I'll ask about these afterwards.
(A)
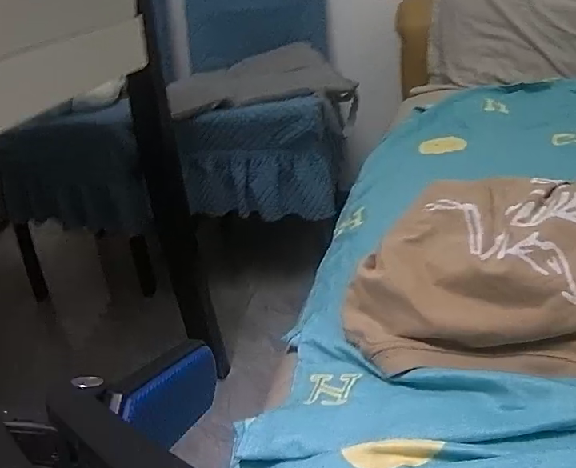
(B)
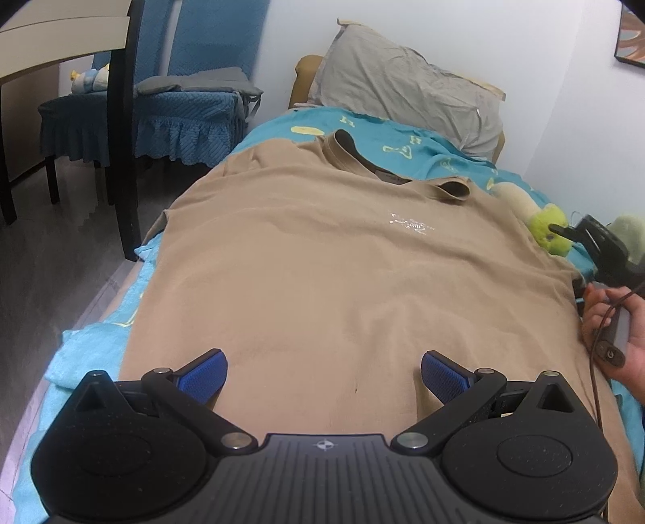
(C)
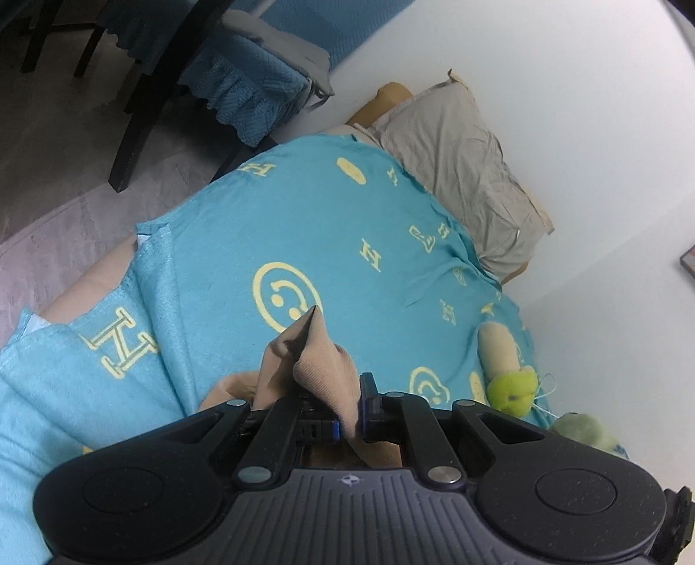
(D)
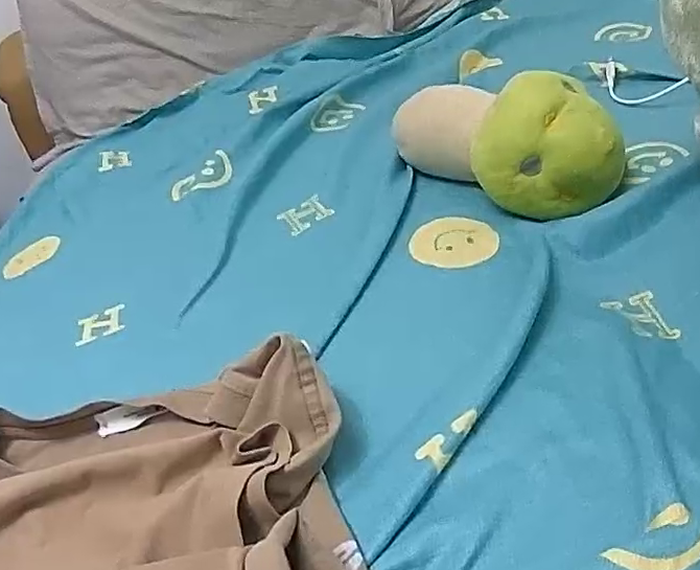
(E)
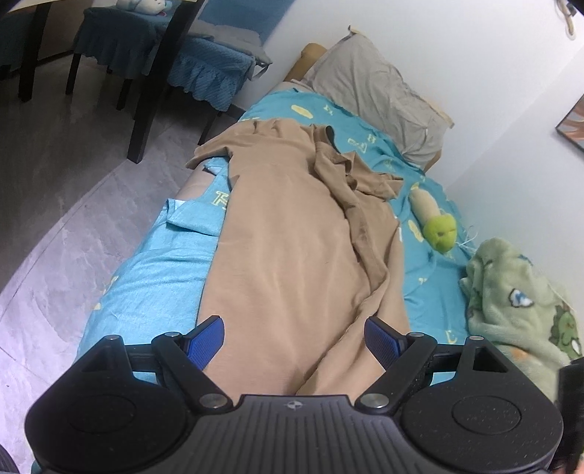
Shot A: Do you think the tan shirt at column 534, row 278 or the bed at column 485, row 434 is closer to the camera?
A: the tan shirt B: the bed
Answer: B
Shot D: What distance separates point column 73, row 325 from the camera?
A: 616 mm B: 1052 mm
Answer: A
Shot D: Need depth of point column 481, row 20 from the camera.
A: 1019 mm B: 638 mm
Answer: A
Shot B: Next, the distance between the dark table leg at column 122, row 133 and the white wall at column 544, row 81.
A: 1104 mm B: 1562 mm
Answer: B
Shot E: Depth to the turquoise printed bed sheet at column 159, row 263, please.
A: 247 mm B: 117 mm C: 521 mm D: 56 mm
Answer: A
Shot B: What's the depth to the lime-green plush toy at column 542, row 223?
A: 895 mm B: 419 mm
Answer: B
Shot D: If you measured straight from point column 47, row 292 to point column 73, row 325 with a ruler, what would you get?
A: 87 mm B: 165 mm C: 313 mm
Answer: A
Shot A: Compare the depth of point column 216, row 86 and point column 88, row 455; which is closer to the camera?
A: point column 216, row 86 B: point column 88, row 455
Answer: B
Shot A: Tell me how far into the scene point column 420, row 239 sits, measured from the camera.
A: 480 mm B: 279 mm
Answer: A
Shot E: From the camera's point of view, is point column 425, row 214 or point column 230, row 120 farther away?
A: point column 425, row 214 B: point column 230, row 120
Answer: B
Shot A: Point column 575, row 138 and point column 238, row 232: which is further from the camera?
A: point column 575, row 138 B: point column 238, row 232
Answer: B
